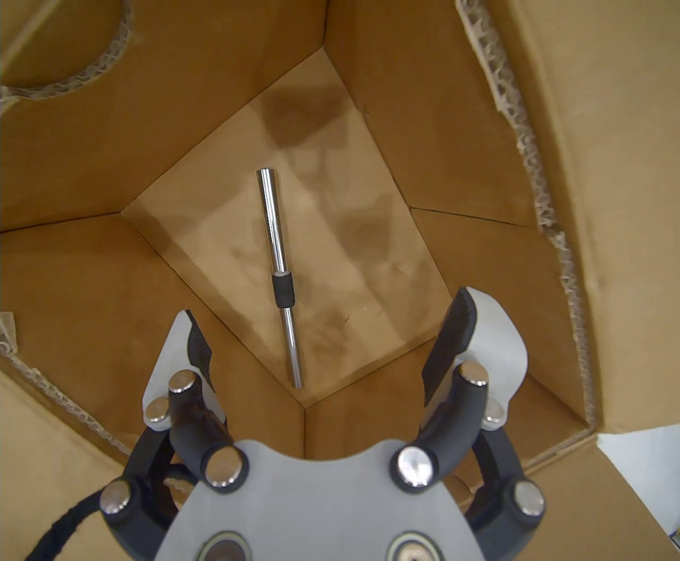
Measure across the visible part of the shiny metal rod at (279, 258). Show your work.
True size ≈ 23.0 cm
Endpoints: (265, 167), (299, 388)
Apparent size = √((299 − 265)² + (388 − 167)²) = 224 px
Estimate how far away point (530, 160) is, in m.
0.088
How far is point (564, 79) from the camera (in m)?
0.070
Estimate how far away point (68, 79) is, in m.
0.079
